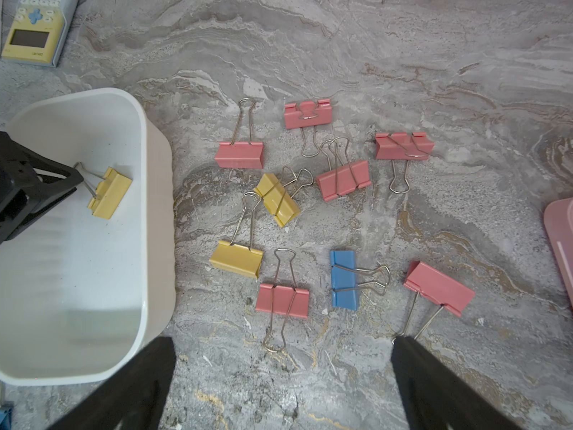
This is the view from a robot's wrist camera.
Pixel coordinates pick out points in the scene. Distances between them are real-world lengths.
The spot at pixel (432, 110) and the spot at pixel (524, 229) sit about 14 centimeters from each other.
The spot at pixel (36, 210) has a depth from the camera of 21 centimeters.
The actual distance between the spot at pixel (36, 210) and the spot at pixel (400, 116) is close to 36 centimeters.
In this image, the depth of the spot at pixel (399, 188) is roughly 25 centimeters.
